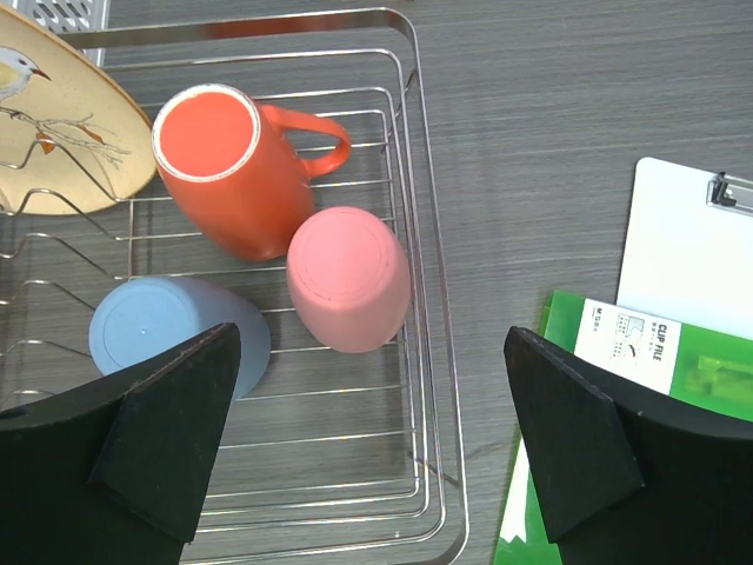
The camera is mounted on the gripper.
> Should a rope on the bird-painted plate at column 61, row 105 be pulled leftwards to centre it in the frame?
No.
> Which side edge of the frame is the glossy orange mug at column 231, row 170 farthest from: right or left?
Right.
